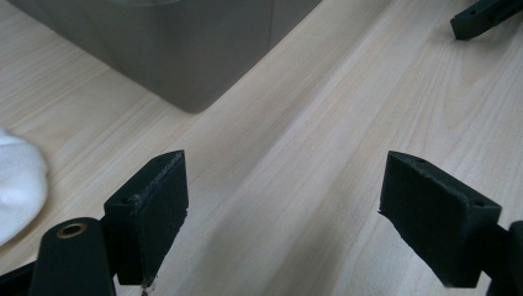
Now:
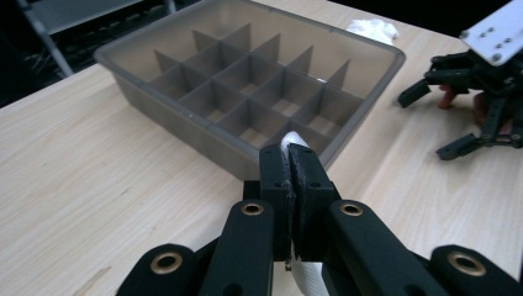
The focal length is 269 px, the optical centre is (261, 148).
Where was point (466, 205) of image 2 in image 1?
[493, 100]
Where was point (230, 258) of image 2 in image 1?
on the gripper
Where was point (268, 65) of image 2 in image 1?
out of view
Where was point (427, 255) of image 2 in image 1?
hidden
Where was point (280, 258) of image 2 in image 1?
on the gripper
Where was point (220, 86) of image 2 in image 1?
out of view
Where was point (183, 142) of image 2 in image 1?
[35, 18]
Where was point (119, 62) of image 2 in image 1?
out of view
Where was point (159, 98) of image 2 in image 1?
out of view
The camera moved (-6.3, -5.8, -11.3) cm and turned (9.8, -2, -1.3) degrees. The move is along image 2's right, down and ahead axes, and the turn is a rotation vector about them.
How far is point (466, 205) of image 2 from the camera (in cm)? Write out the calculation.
Same point in image 1: (493, 100)
Lens distortion: small
Corrected for the turn = (493, 100) rotated by (-9.8, 2, 1.3) degrees = (507, 151)
Parallax in y = 151 - 205 = -54 px
Pixels from centre = 151 - 148 = 3 px
Depth = (focal length * move down - pixels from centre * move ahead) / parallax = (269 * (-5.8) - 3 * (-11.3)) / (-54) = (-1560.2 - (-33.9)) / (-54) = -1526.3 / (-54) = 28.3 cm
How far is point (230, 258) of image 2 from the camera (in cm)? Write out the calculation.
Same point in image 1: it moves with the camera, so can't triangulate
Estimated depth ~ 5.5 cm
